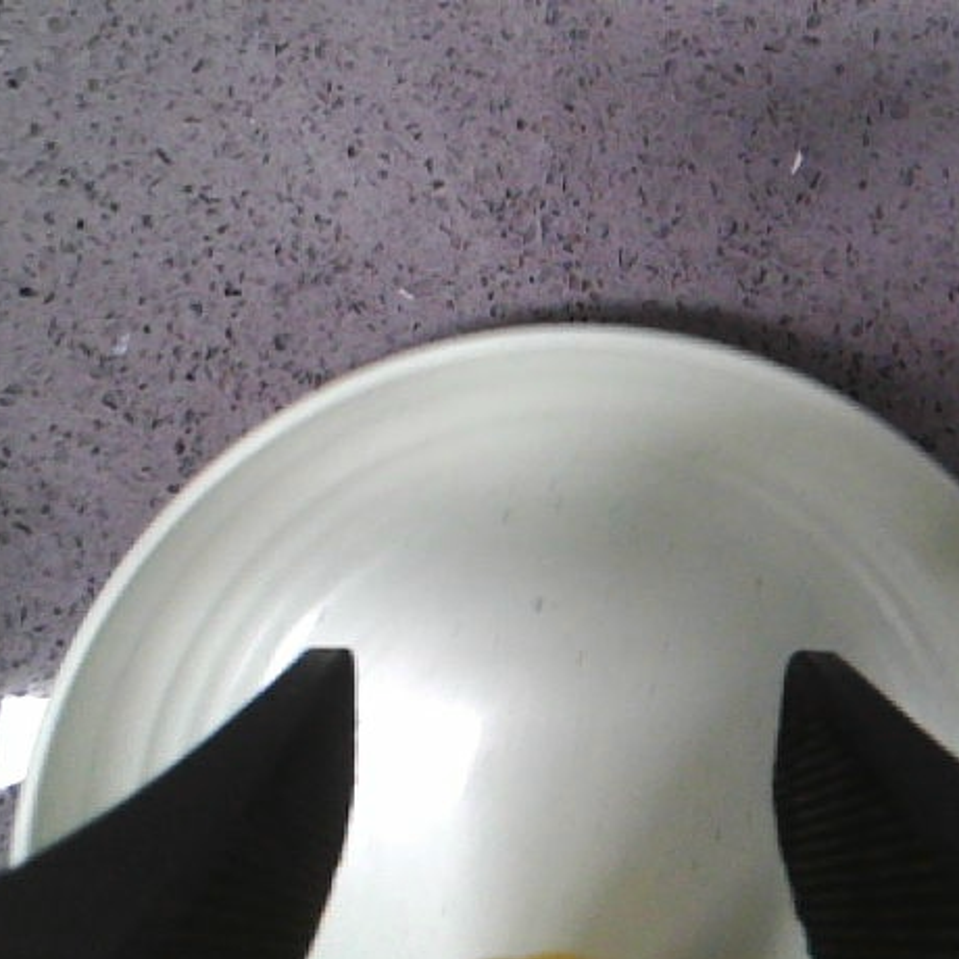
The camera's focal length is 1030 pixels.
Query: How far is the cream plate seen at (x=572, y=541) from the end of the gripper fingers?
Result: About 3.4 inches.
